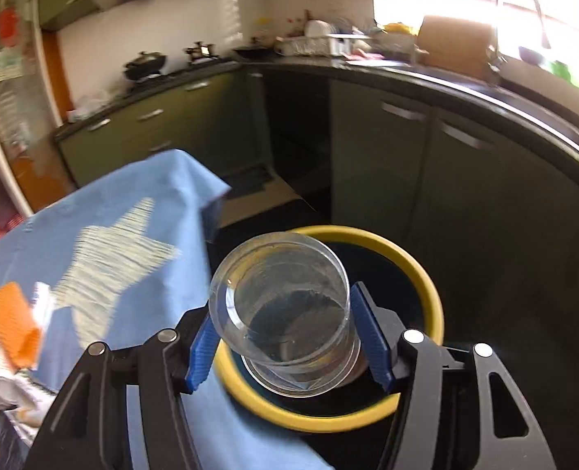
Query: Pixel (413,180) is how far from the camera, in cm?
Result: ~59 cm
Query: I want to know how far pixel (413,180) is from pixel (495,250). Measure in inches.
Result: ~11 in
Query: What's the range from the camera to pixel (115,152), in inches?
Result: ~48 in
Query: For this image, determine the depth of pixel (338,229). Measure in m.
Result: ~0.31 m
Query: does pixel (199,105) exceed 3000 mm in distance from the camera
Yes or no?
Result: no
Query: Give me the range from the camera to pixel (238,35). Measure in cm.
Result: ~149 cm
